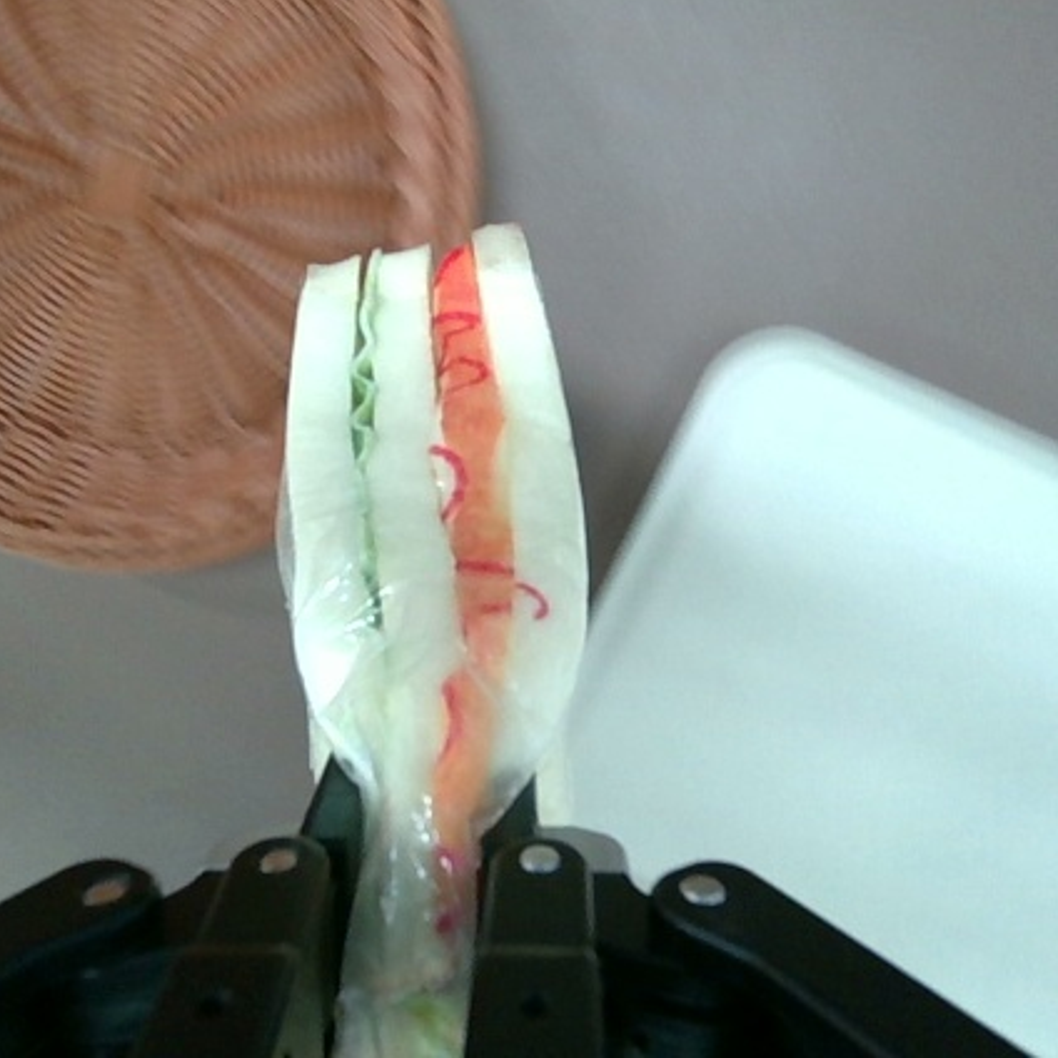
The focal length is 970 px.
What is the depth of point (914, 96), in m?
0.360
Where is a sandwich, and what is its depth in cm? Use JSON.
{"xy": [430, 510], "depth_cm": 15.4}
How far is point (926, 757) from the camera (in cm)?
41.1
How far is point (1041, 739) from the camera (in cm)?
40.4
